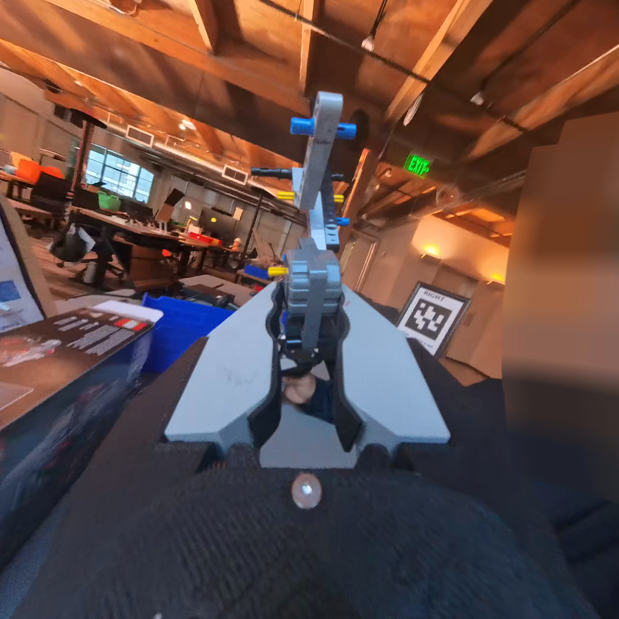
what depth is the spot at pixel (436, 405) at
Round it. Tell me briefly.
Looking through the camera, the spot at pixel (436, 405) is about 7 cm away.
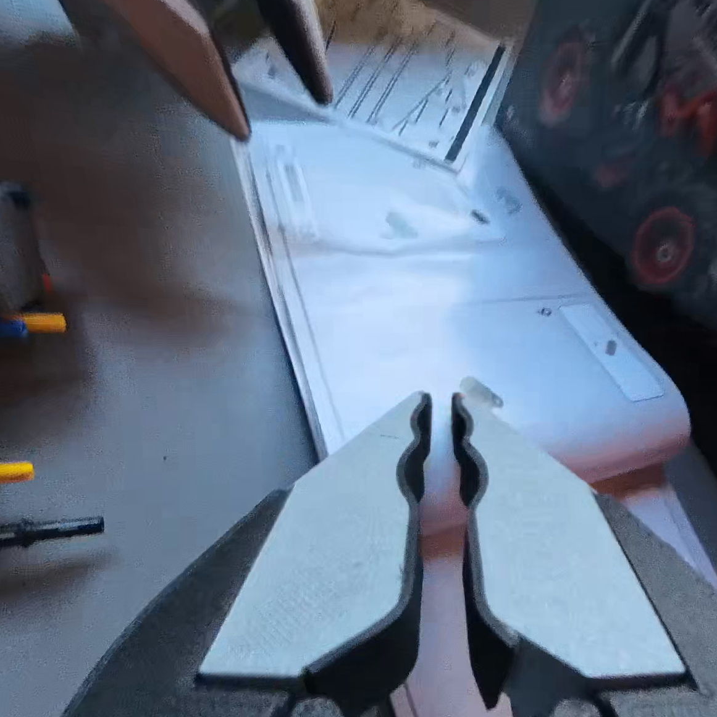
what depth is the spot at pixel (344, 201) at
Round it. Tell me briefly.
Looking through the camera, the spot at pixel (344, 201) is about 23 cm away.
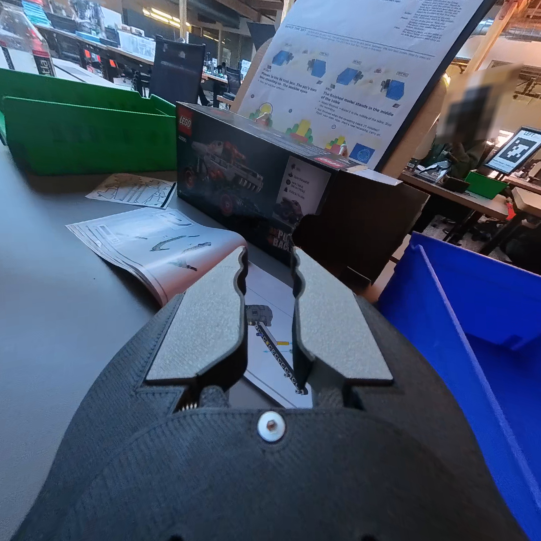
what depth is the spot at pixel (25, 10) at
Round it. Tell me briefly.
Looking through the camera, the spot at pixel (25, 10) is about 349 cm away.
